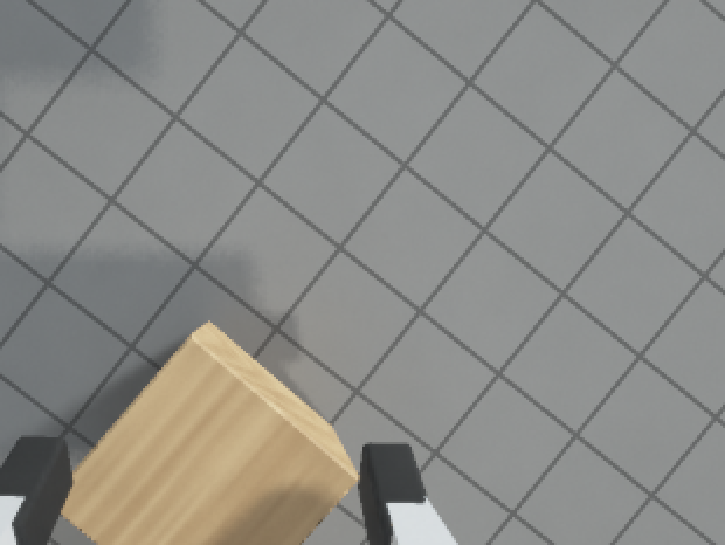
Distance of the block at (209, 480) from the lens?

0.118 m

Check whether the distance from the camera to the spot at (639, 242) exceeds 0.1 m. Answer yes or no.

yes

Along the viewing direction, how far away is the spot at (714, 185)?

0.196 m

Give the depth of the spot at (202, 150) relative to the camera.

0.167 m

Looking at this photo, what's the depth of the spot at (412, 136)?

0.179 m

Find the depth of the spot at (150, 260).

0.163 m

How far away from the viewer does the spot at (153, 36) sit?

0.165 m

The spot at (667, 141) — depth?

0.194 m

